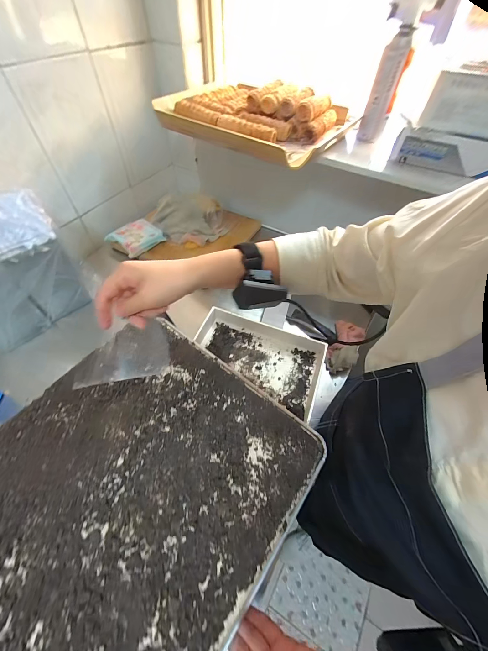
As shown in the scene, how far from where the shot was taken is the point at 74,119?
1.954 feet

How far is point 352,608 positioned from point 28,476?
3.846 feet

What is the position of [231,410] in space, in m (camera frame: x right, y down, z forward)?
(-0.017, 0.117, 0.358)

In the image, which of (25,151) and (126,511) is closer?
(126,511)

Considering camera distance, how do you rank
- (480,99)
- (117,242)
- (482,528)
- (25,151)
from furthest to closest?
1. (117,242)
2. (25,151)
3. (480,99)
4. (482,528)

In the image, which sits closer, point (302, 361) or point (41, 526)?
point (41, 526)

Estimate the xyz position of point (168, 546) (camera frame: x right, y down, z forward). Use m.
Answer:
(-0.081, 0.235, 0.277)

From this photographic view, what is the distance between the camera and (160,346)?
409mm

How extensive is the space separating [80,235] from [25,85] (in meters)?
0.324

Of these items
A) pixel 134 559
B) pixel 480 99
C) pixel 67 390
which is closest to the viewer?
pixel 134 559

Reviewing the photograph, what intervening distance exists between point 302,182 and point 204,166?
0.341m

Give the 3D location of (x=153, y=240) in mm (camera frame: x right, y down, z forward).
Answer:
(-267, -251, 771)

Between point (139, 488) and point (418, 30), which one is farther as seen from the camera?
point (418, 30)

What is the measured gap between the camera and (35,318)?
0.598 m

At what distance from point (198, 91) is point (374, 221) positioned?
68.0 cm

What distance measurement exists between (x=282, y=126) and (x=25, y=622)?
844 mm

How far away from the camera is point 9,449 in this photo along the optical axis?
0.323 meters

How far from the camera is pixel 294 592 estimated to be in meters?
0.929

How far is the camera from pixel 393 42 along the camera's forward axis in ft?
1.699

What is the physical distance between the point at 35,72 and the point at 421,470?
87.2cm

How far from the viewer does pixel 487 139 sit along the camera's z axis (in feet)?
1.539

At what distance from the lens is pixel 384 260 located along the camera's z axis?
0.891 ft

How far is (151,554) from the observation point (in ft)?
0.892
